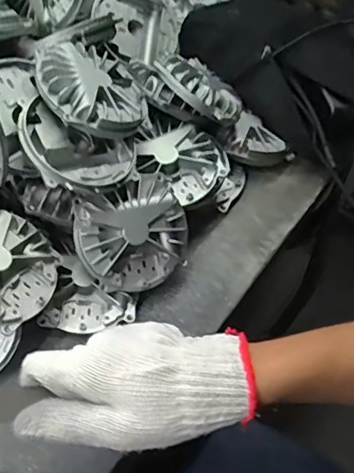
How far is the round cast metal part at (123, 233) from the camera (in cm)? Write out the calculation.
Edge pixels: (139, 175), (139, 292)
Physical span ≈ 11.1 cm
Span in pixels = 292 − 175 = 117 px
Focal length ≈ 510 px
Distance from the camera = focal length × physical span ÷ span in pixels = 510 × 11.1 ÷ 117 = 48.4 cm
